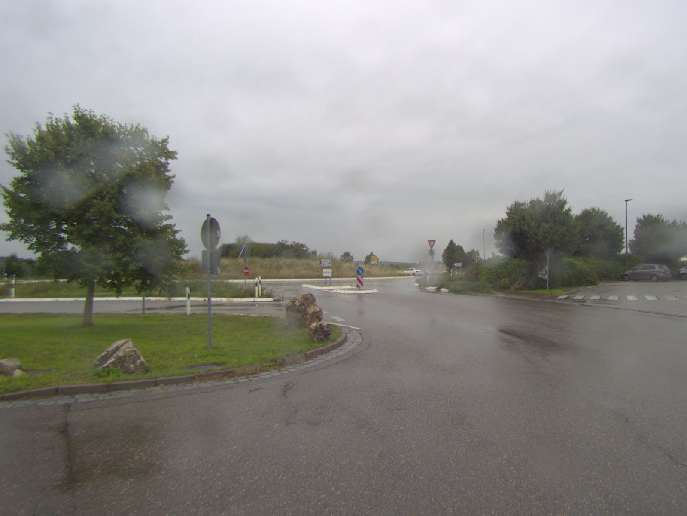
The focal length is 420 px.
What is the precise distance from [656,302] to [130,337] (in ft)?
59.7

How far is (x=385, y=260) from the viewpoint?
184 ft

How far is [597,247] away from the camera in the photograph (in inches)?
1689

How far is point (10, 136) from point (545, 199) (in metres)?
28.6

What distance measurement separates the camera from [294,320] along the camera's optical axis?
37.8 feet

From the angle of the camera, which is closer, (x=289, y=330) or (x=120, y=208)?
(x=289, y=330)

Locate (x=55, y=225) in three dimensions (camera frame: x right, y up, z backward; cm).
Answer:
(-735, 80, -1121)

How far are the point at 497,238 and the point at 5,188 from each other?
31215mm

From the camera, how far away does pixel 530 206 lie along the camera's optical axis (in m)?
28.6

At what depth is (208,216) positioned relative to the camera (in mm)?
8160

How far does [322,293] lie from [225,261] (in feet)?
37.6

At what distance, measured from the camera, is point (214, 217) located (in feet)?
27.0

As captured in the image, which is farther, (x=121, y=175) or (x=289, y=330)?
(x=121, y=175)

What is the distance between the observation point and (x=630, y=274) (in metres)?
39.1

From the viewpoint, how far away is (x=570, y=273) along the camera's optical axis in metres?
30.3

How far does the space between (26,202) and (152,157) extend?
317 cm

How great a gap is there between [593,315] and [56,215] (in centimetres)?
1527

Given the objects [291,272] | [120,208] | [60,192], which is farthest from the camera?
[291,272]

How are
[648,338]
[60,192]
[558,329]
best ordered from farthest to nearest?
[60,192] → [558,329] → [648,338]

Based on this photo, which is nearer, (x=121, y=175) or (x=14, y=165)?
(x=14, y=165)

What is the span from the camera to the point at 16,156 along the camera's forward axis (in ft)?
32.9

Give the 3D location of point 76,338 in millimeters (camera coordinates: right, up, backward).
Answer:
(-5321, -1547, -8708)

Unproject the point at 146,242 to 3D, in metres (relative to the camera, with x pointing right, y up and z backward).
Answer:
(-5.42, 0.40, -11.97)
